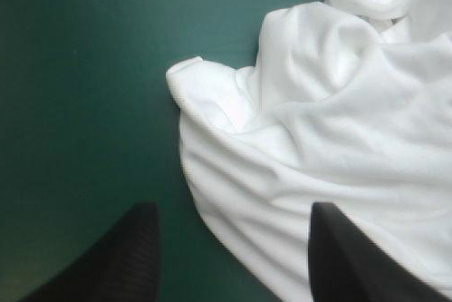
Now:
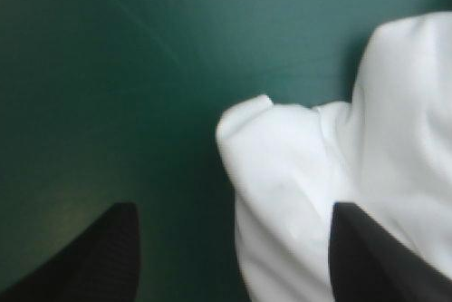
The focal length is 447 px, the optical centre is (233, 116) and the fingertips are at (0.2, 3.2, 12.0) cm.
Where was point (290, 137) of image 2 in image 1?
[214, 78]
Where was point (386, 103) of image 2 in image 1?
[272, 56]
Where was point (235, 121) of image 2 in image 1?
[178, 67]
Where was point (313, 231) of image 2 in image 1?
[228, 129]
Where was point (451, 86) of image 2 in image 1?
[304, 36]
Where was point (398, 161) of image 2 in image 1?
[279, 89]
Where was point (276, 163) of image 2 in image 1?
[204, 90]
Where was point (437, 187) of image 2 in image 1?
[297, 93]
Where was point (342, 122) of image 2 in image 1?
[249, 76]
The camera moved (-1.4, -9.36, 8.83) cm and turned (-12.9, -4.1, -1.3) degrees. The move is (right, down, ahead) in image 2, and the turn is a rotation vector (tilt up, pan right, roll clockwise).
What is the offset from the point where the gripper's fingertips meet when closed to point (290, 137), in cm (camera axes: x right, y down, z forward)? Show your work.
In image 1: (214, 78)
Lens distortion: small
Corrected for the turn = (214, 78) rotated by (12.9, 4.1, 1.3) degrees = (248, -27)
Disparity in y = -27 − 137 = -164 px
Pixels from centre = -27 − 116 = -143 px
Depth = (focal length × move down − pixels from centre × move ahead) ÷ disparity = (447 × (-9.36) − (-143) × 8.83) ÷ (-164) = (-4183.92 − (-1262.69)) ÷ (-164) = -2921.23 ÷ (-164) = 17.8 cm
Right of the camera = (x − centre x) × depth ÷ focal length = (290 − 233) × 17.8 ÷ 447 = 2.3 cm
Down from the camera = (y − centre y) × depth ÷ focal length = (137 − 116) × 17.8 ÷ 447 = 0.8 cm
Offset = (right, down, depth) − fingertips = (2.3, 0.8, 17.8) − (0.2, 3.2, 12.0) = (2.1, -2.4, 5.8) cm
Between the fingers? no
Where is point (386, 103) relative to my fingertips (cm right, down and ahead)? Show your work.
In image 1: (272, 56)
Lens distortion: small
Corrected for the turn = (272, 56) rotated by (12.9, 4.1, 1.3) degrees = (311, -51)
Disparity in y = -51 − 103 = -154 px
Pixels from centre = -51 − 116 = -167 px
Depth = (focal length × move down − pixels from centre × move ahead) ÷ disparity = (447 × (-9.36) − (-167) × 8.83) ÷ (-154) = (-4183.92 − (-1474.61)) ÷ (-154) = -2709.31 ÷ (-154) = 17.6 cm
Right of the camera = (x − centre x) × depth ÷ focal length = (386 − 233) × 17.6 ÷ 447 = 6.0 cm
Down from the camera = (y − centre y) × depth ÷ focal length = (103 − 116) × 17.6 ÷ 447 = -0.5 cm
Offset = (right, down, depth) − fingertips = (6.0, -0.5, 17.6) − (0.2, 3.2, 12.0) = (5.8, -3.7, 5.6) cm
Between the fingers? no
